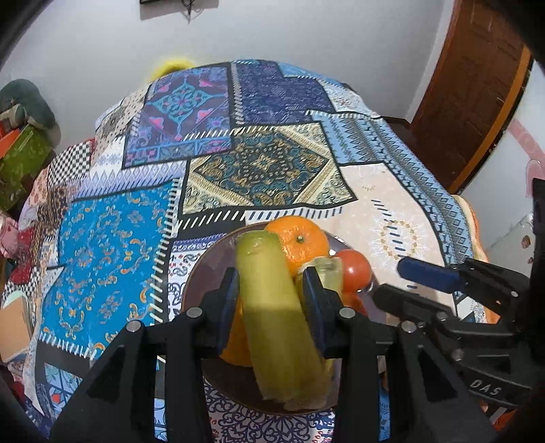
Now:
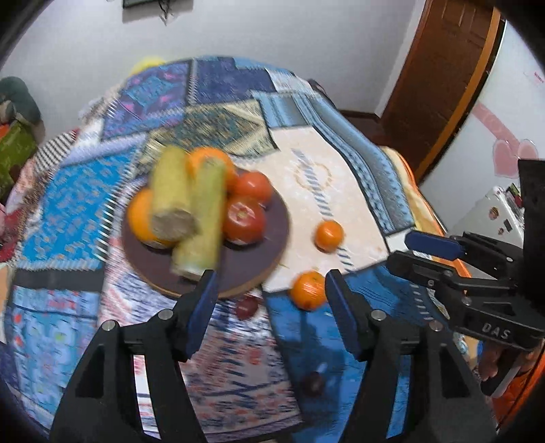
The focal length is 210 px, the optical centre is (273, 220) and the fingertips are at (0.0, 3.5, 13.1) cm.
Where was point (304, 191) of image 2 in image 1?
[390, 259]
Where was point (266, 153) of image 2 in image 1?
[344, 204]
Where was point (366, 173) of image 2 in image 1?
[445, 234]
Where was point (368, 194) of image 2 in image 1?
[446, 259]
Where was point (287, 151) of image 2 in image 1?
[366, 200]
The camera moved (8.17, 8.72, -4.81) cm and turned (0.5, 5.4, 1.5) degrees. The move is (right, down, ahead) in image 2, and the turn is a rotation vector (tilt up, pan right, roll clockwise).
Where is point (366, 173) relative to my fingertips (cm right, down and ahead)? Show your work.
Match in image 1: (445, 234)
Lens distortion: too large to triangulate
Depth ≈ 29.2 cm
Right of the camera ≈ 14.1 cm
Down from the camera ≈ -7.0 cm
From the fingertips = (right, down, depth) - fingertips = (14.1, -7.0, 29.2) - (0.0, 3.5, 13.1) = (14.1, -10.5, 16.1) cm
Is that point where the fingertips would close? no
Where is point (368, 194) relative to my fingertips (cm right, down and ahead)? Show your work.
Match in image 1: (446, 259)
Lens distortion: too large to triangulate
Depth ≈ 28.1 cm
Right of the camera ≈ 13.7 cm
Down from the camera ≈ -3.7 cm
From the fingertips = (right, down, depth) - fingertips = (13.7, -3.7, 28.1) - (0.0, 3.5, 13.1) = (13.7, -7.2, 15.0) cm
Is that point where the fingertips would close? no
